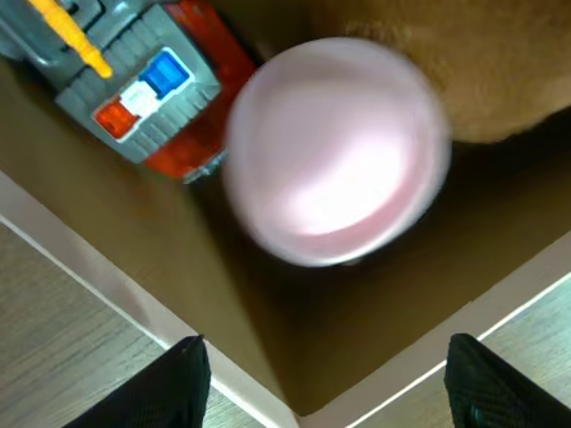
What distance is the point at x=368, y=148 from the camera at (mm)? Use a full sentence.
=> The point at x=368, y=148 sits 111 millimeters from the camera.
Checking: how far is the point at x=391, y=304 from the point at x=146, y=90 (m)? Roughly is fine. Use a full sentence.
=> The distance from the point at x=391, y=304 to the point at x=146, y=90 is 0.11 meters.
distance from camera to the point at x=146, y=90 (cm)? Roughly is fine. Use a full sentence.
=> The distance between the lens and the point at x=146, y=90 is 12 centimeters.
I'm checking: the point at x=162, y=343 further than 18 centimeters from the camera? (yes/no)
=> No
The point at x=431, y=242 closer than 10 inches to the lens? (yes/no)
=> Yes
